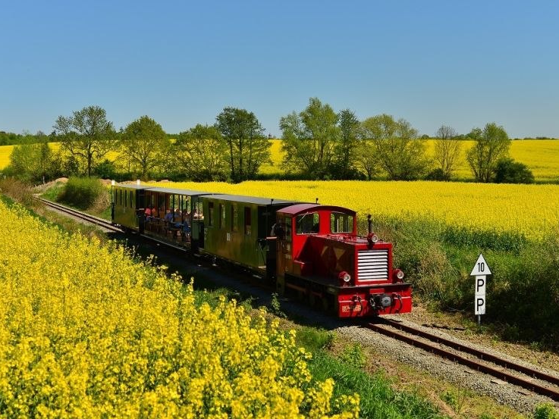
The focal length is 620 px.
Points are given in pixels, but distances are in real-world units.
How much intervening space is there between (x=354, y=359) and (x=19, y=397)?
7.03 metres

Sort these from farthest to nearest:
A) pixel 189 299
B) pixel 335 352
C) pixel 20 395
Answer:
pixel 335 352 → pixel 189 299 → pixel 20 395

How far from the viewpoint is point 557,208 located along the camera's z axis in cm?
2552

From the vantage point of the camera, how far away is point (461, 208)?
88.9ft

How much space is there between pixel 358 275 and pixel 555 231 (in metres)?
6.35

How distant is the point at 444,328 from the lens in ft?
51.0

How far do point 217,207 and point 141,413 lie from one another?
16.4 meters

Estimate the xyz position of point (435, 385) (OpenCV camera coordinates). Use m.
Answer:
(2.87, 3.23, 11.39)

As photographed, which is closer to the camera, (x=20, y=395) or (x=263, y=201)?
(x=20, y=395)

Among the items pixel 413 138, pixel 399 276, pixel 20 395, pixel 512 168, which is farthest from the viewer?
pixel 413 138

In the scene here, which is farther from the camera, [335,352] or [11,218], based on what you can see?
[11,218]

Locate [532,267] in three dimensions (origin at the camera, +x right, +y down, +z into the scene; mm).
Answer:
(6544, 1494, 16117)

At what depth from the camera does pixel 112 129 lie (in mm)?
76240

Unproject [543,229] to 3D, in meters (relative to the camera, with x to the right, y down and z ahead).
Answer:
(8.71, 0.68, 20.54)

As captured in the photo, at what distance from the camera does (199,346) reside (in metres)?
7.31

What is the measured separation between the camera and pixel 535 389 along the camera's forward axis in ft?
36.5

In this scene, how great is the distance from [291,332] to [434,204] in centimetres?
2276

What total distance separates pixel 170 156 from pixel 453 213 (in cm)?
5397

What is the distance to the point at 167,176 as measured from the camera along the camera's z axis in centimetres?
7583

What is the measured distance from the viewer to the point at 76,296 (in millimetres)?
9492

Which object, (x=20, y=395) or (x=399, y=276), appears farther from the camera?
(x=399, y=276)

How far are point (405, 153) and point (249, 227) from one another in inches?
2011

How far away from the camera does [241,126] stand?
75.4 metres
